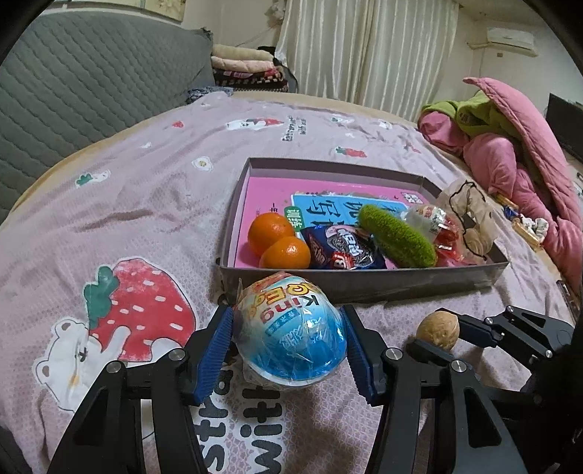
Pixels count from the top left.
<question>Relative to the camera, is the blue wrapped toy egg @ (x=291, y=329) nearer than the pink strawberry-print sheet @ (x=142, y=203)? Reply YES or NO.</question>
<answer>YES.</answer>
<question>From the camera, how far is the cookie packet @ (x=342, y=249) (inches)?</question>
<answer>6.5</answer>
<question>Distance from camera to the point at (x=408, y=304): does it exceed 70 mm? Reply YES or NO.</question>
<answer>YES.</answer>
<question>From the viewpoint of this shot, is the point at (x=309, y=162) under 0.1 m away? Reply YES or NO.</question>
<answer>NO.</answer>
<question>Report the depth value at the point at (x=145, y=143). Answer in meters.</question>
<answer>0.414</answer>
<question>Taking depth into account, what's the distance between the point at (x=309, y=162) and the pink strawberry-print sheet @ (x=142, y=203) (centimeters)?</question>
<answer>24.1</answer>
